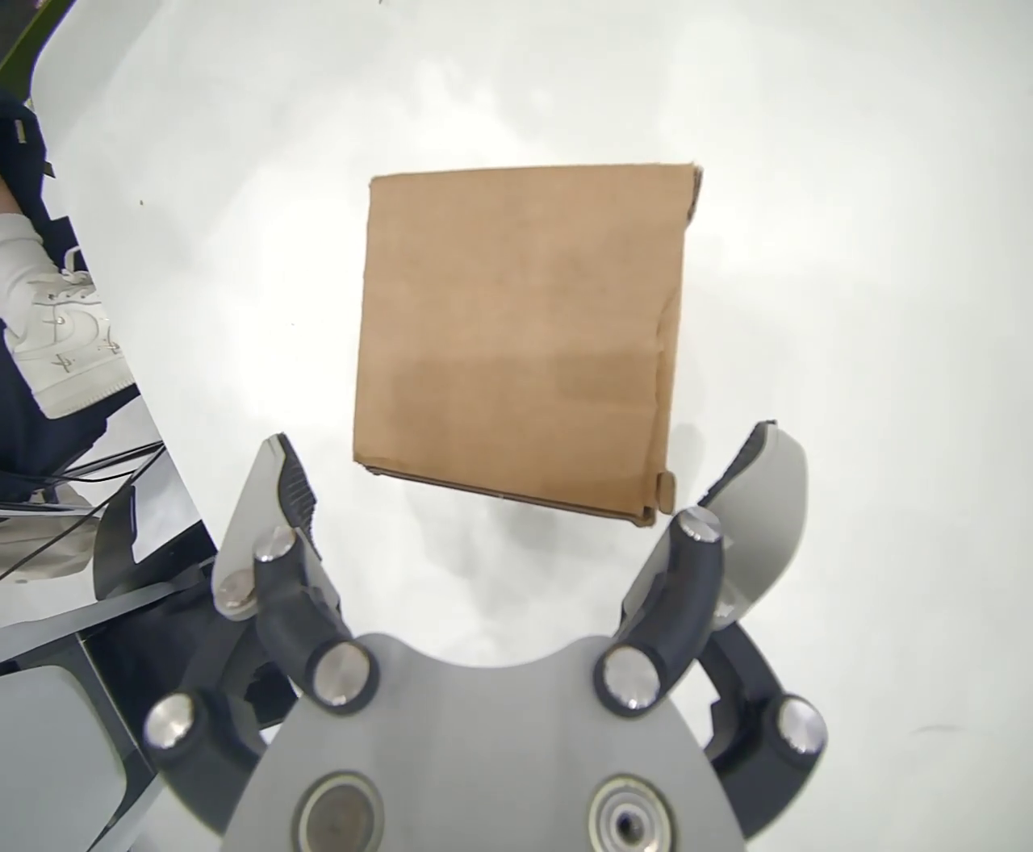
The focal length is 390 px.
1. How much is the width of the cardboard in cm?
8.1cm
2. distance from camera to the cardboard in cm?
9.1cm
